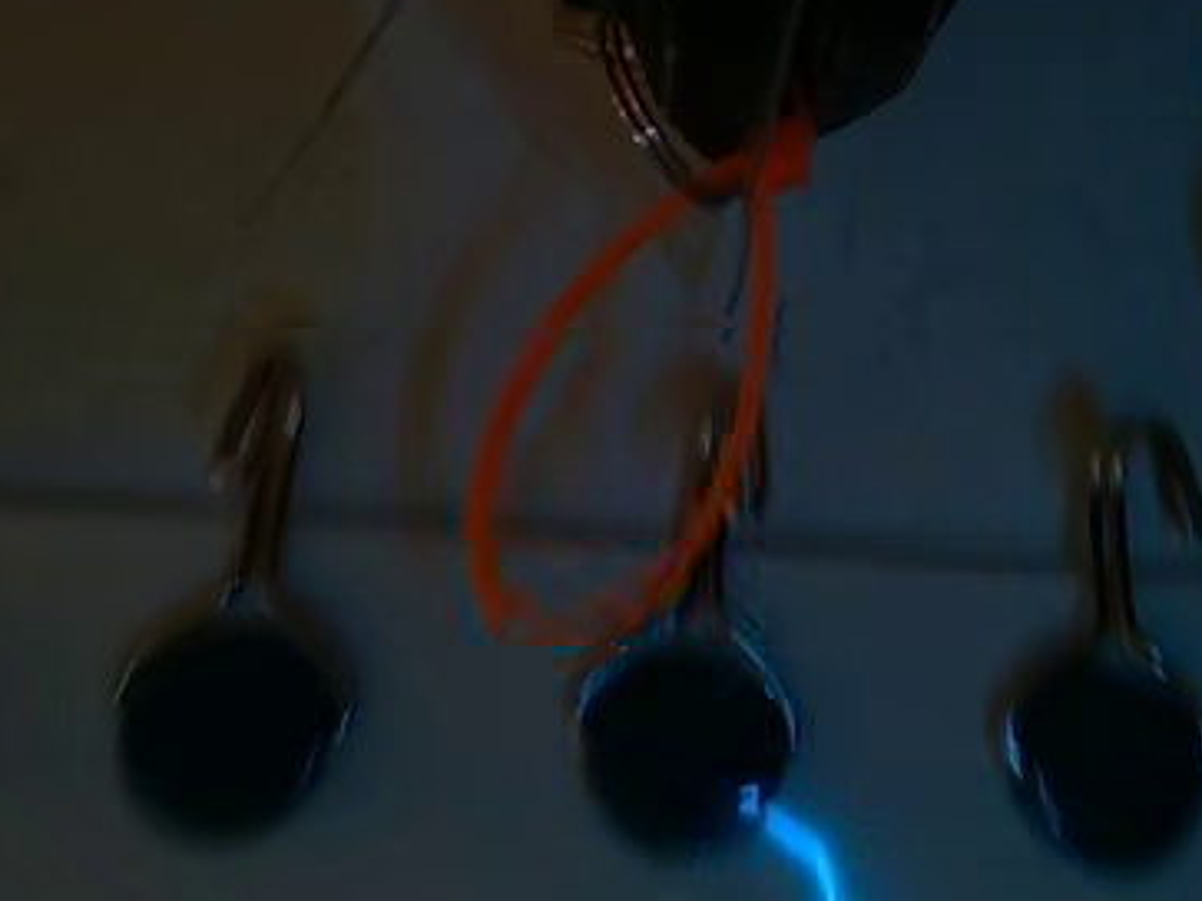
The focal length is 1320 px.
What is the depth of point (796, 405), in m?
0.135
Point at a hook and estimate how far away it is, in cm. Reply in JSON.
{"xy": [256, 438], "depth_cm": 12.9}
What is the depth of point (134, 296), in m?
0.129
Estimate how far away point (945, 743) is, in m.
0.129
